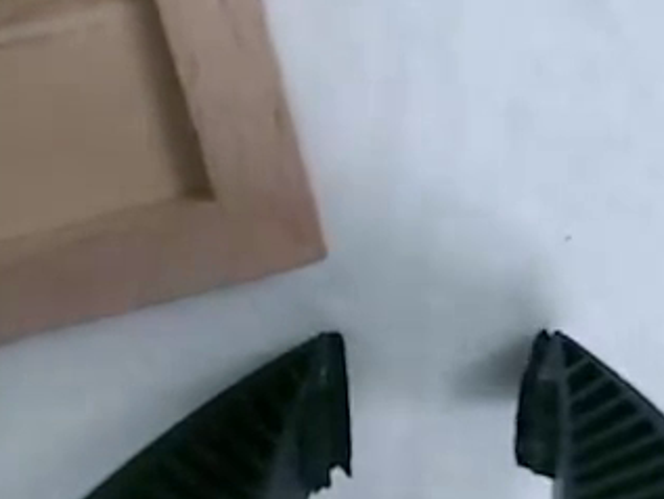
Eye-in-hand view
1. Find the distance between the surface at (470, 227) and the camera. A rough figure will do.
12 cm.
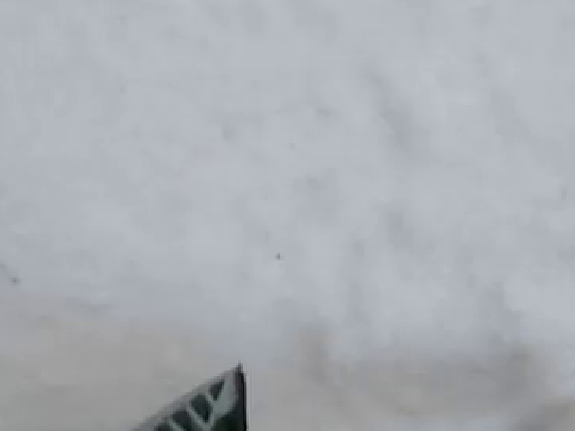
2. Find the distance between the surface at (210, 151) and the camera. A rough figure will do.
12 cm.
